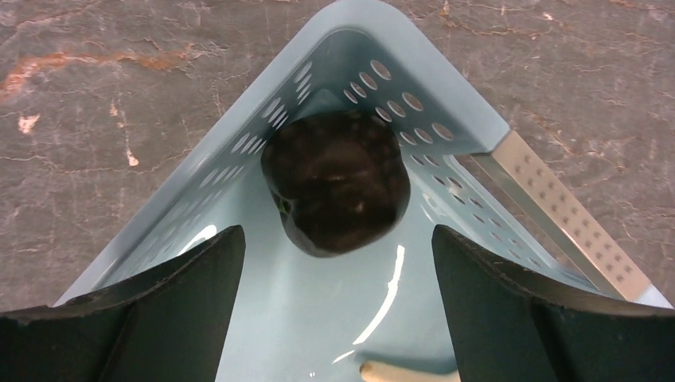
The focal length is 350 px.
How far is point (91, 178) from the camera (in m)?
0.167
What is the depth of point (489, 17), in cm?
18.4
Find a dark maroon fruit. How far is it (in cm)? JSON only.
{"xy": [331, 162], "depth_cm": 13.0}
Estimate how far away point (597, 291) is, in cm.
12.7
